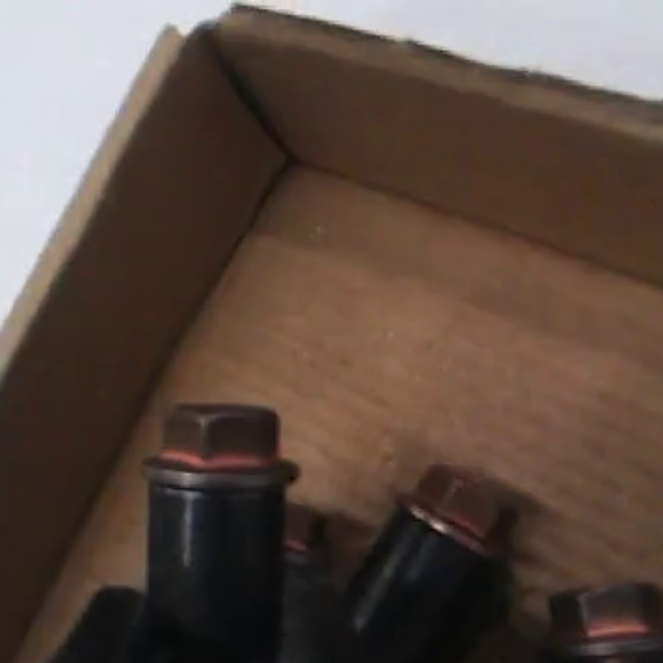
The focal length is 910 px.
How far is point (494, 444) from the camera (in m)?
0.154
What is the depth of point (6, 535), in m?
0.172
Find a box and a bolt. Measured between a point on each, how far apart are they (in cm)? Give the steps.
Box: pixel (537, 280), depth ≈ 15.8 cm
Bolt: pixel (462, 503), depth ≈ 14.8 cm
Offset across the image ≈ 4.1 cm
Depth offset = 15.8 - 14.8 = 1.0 cm
Distance = √(offset across the image² + depth offset²) = √(4.1² + 1.0²) = 4.2 cm
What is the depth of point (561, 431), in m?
0.150
